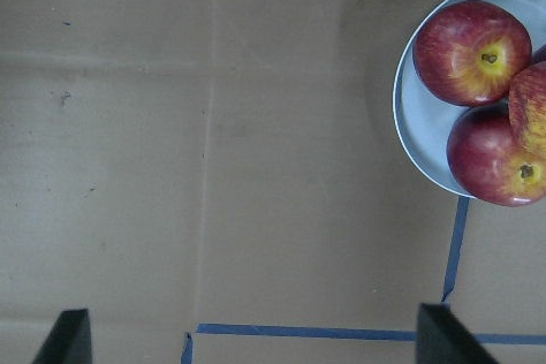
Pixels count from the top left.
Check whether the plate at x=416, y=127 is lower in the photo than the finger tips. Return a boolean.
false
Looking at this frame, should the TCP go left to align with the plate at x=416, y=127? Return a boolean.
false
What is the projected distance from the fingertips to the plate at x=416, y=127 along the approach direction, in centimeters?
about 29.9 centimeters
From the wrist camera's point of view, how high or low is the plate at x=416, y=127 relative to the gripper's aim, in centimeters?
2.8 centimeters up
